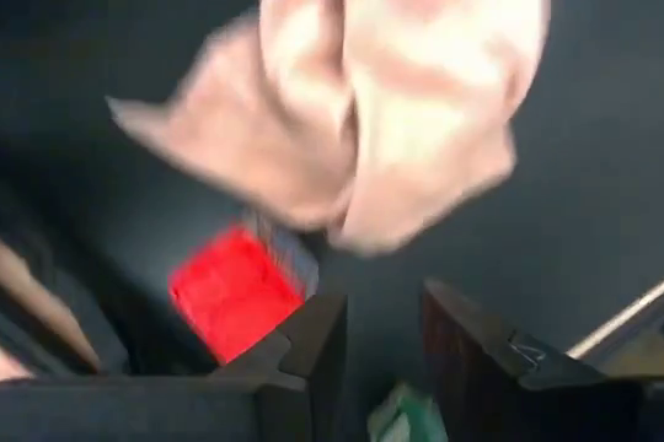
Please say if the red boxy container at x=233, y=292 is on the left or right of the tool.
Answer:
The side of the gripper that the red boxy container at x=233, y=292 is on is the left.
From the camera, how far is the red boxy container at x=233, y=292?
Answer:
The depth at the red boxy container at x=233, y=292 is 18.1 cm.
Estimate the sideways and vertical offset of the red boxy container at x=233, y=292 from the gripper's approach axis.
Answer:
The in-plane displacement from the gripper axis to the red boxy container at x=233, y=292 amounts to 6.2 cm to the left and 3.6 cm down.
